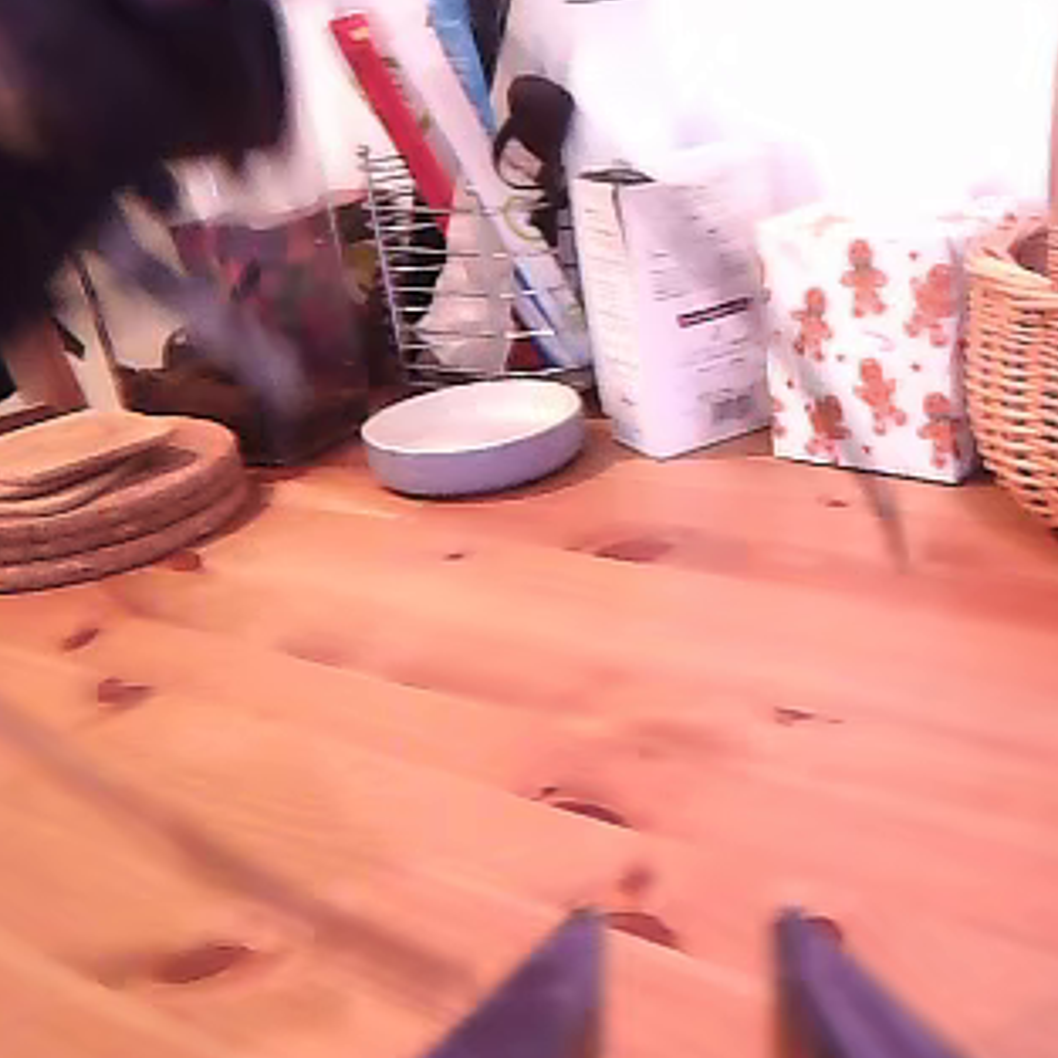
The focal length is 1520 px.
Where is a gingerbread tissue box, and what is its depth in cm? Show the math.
Location: (860, 289)
Opposite edges: (849, 464), (886, 217)
Size in pixels = sqrt((886 - 849)**2 + (464 - 217)**2) = 250 px
True size ~ 12.7 cm
Distance from the camera = focal length * true size / size in pixels = 1520 * 12.7 / 250 = 77.2 cm
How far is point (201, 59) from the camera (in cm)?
33.2
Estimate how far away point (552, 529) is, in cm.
77.6
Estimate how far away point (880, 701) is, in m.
0.571
